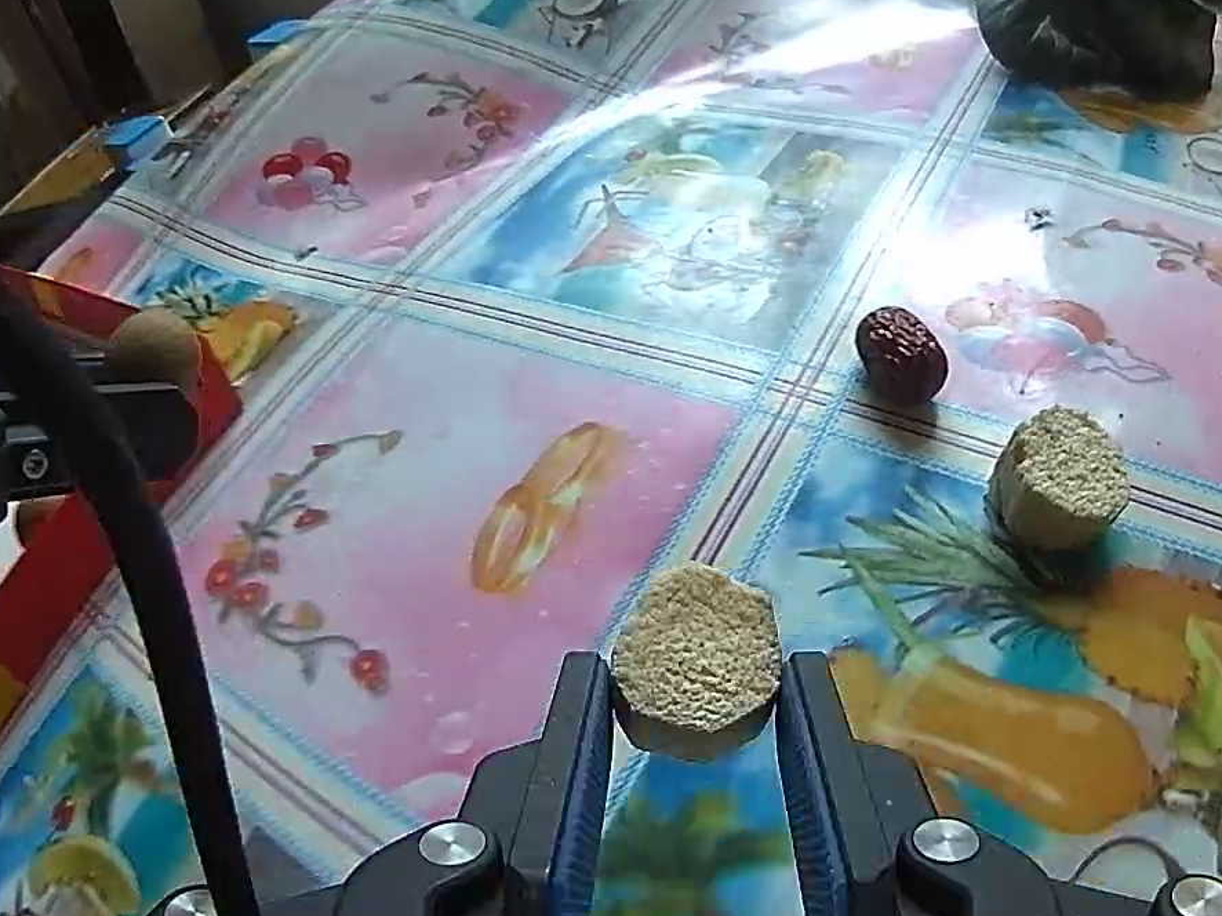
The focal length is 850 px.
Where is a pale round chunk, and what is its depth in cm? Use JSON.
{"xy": [697, 676], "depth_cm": 11.6}
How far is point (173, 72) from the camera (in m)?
1.538
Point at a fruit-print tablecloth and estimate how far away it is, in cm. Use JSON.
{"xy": [534, 342], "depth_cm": 24.7}
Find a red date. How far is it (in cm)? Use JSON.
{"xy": [902, 352], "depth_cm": 20.1}
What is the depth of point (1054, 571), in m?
0.175
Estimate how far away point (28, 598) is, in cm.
18.2
